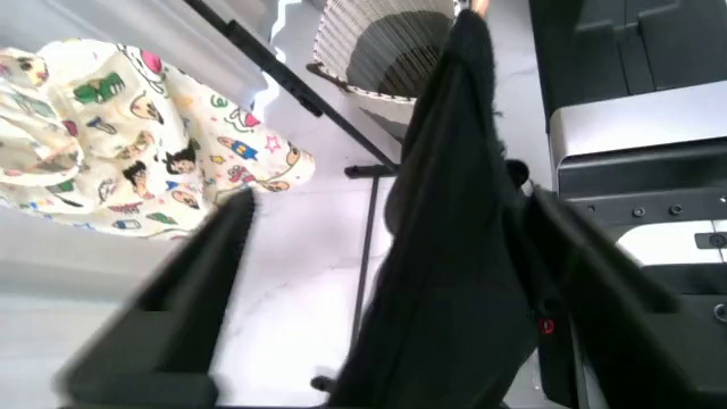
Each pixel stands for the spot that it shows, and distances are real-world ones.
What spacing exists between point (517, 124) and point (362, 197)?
0.56 m

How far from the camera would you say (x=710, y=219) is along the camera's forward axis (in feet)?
0.99

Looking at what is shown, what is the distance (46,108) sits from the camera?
0.43m

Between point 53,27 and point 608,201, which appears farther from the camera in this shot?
point 53,27

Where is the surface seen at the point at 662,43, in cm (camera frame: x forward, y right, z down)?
(33.0, 27.4, -14.6)

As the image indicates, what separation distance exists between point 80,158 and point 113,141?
0.136 ft

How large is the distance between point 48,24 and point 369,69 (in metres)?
0.90

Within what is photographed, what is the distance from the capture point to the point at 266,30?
1.58m

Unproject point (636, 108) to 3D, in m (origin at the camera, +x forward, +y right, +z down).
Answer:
(0.319, 0.242, -0.085)

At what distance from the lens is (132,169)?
525mm

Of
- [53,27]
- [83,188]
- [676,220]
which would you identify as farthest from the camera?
[53,27]

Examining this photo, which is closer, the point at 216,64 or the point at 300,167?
the point at 300,167

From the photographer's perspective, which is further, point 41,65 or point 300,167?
point 300,167

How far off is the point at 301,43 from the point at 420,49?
673 mm

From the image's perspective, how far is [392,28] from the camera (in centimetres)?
115.2

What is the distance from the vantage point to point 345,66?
1.13 meters

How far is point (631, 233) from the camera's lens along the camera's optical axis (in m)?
0.30

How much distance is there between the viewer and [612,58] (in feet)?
1.13

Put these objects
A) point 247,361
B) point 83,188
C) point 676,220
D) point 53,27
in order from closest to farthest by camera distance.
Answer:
point 676,220 → point 83,188 → point 53,27 → point 247,361

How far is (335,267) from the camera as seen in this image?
1293 millimetres

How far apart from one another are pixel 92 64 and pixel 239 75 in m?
1.22

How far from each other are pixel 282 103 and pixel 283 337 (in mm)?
969

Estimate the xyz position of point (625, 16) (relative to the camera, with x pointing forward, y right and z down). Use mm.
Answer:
(348, 253, -180)
